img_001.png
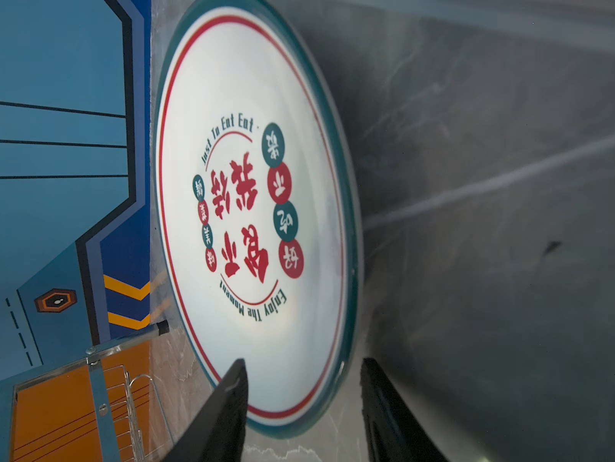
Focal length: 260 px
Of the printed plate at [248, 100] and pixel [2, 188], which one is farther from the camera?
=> pixel [2, 188]
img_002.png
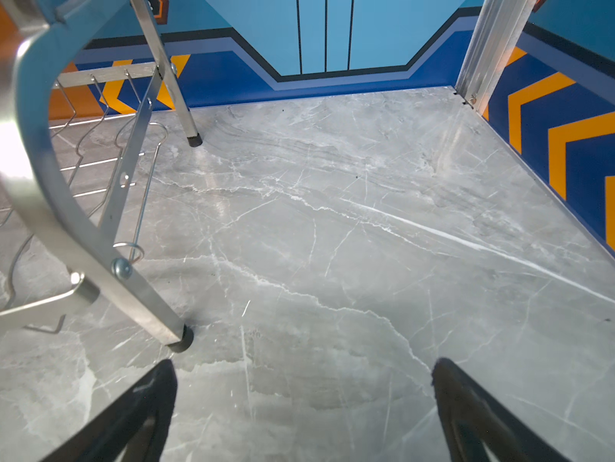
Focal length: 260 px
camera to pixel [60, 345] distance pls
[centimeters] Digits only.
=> 17.9
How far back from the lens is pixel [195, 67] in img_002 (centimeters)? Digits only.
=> 37.3
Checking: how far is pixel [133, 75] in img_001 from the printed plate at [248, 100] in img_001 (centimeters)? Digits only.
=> 25.3
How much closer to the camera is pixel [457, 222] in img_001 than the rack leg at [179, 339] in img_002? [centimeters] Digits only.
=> 9.0
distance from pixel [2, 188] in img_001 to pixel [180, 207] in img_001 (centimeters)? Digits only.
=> 23.4
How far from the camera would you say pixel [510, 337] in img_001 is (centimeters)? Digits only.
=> 6.9
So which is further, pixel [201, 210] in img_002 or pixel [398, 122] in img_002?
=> pixel [398, 122] in img_002
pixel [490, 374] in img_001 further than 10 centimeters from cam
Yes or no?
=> no
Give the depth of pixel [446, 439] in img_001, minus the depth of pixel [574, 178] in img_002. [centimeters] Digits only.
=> -19.9
